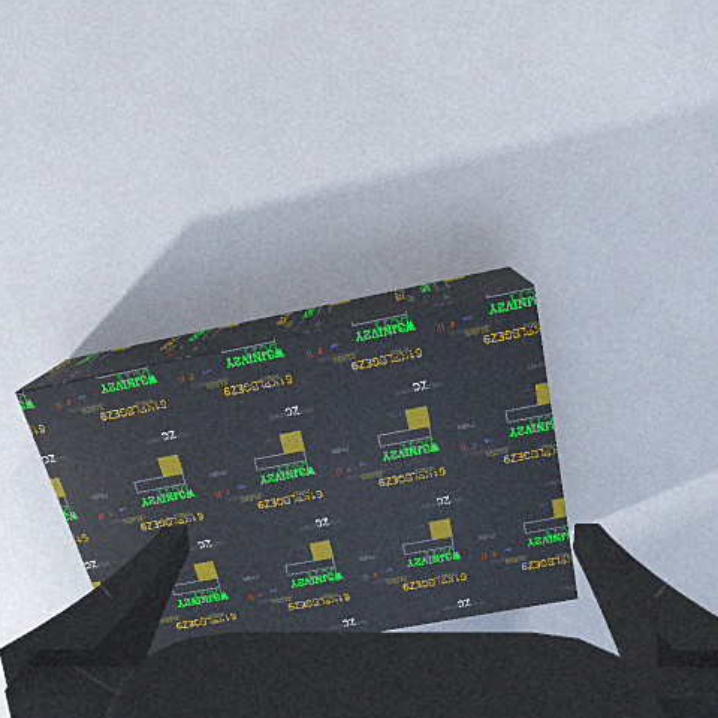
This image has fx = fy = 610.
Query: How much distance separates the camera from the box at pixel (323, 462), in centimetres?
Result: That's 24.9 centimetres.
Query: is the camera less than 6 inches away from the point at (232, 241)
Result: no
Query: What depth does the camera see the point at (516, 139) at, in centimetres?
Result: Roughly 25.1 centimetres.
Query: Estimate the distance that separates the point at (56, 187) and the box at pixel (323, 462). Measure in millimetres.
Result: Around 165 millimetres.
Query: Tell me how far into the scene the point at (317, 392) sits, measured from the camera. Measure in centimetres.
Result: The camera is 24.0 centimetres from the point at (317, 392).
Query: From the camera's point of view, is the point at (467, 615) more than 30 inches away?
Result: no
